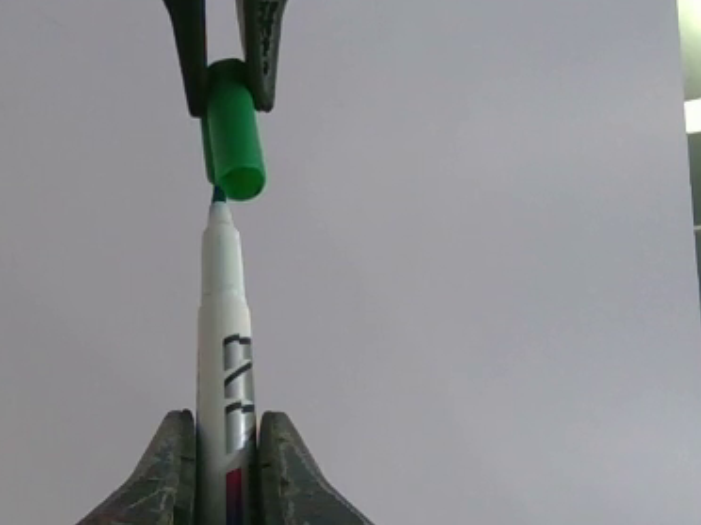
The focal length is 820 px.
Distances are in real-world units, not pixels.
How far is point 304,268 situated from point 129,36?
0.834ft

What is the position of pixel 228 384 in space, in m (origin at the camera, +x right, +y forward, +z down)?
(-0.021, 0.134, 0.020)

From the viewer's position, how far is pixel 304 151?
746 millimetres

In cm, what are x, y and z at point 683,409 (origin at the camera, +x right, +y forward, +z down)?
(34.5, 88.8, 15.5)

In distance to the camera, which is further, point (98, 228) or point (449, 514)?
point (449, 514)

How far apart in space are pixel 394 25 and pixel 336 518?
2.368 feet

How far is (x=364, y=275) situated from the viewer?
0.769 m

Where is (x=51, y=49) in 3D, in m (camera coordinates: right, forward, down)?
(-0.252, 0.672, -0.180)

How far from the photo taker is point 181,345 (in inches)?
28.22

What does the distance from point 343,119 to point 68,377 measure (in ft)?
1.111

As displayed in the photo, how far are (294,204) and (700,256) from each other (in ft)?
1.633

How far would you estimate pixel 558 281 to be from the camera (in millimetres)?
833

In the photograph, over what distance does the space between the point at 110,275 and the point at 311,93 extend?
0.801 ft

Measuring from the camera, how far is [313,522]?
88 millimetres

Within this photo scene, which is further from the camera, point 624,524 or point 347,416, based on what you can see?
point 624,524

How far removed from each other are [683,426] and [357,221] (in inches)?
16.57

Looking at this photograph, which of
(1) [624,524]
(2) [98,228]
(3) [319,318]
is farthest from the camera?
(1) [624,524]

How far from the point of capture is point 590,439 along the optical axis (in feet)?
2.803

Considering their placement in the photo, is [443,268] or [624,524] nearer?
[443,268]

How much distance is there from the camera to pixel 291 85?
73.9 cm

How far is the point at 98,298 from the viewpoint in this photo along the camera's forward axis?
0.692m

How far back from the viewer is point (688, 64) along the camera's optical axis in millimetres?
945

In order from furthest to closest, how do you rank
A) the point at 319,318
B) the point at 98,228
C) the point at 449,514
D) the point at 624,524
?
the point at 624,524
the point at 449,514
the point at 319,318
the point at 98,228
